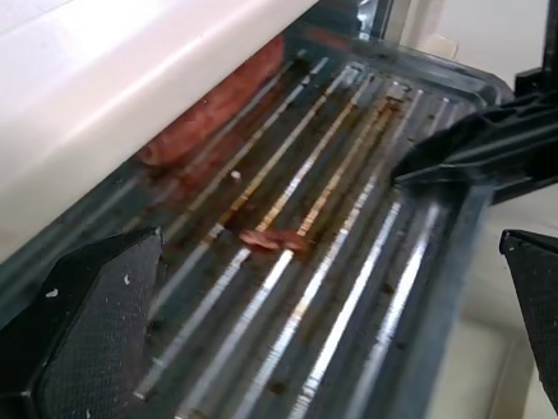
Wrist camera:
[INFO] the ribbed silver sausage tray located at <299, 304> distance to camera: 17 cm
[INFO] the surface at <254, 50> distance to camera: 11 cm
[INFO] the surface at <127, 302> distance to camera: 8 cm
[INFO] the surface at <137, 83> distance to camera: 8 cm
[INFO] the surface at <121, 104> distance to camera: 8 cm
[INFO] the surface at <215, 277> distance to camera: 17 cm
